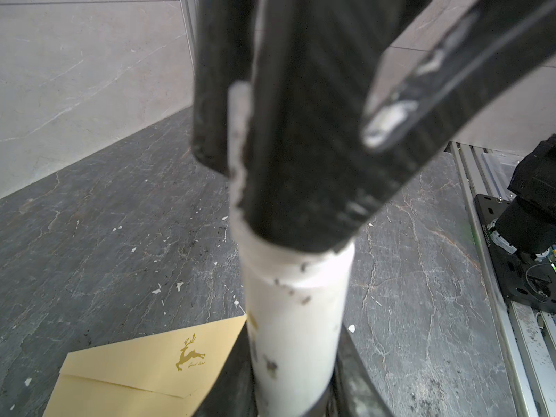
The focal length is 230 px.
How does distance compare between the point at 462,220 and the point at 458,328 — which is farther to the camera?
the point at 462,220

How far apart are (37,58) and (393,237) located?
25.28 inches

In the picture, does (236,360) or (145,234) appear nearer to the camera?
(236,360)

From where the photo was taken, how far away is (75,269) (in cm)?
30.6

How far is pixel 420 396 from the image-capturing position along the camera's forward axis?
210 mm

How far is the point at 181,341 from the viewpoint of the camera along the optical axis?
9.68 inches

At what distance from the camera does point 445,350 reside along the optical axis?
23.5cm

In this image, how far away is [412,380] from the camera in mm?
218

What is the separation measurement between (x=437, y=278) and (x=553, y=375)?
0.391 ft

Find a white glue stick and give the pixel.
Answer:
(294, 325)

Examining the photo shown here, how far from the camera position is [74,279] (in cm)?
29.7

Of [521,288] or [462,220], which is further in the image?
[462,220]

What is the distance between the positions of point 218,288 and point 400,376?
0.678 ft

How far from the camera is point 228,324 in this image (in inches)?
10.10

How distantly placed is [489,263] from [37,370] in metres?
0.516

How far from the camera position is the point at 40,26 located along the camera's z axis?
399mm

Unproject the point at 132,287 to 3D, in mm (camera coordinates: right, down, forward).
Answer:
(-169, 85, 289)

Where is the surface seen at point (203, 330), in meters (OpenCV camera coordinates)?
(-0.076, 0.117, 0.253)
